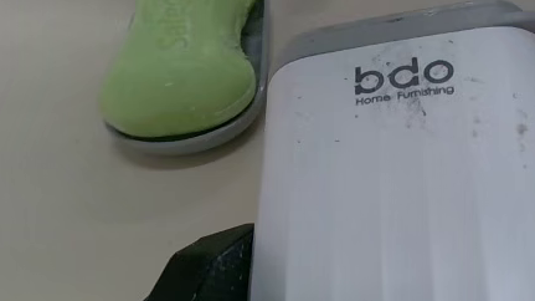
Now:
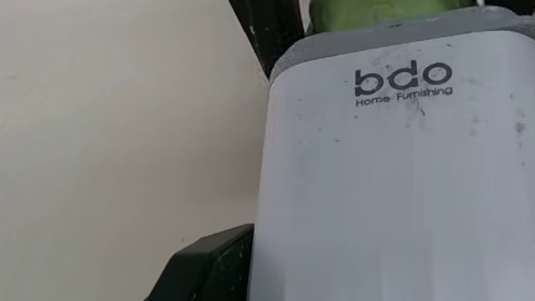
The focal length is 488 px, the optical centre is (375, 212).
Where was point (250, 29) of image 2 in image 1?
moved
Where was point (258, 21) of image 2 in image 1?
moved
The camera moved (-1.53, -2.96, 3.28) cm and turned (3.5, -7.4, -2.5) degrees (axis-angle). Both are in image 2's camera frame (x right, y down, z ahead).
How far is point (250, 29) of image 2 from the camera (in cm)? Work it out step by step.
Match in image 1: it moved, so can't triangulate
Depth ~ 12.3 cm
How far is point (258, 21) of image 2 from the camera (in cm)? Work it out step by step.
Match in image 1: it moved, so can't triangulate
Depth ~ 12.2 cm
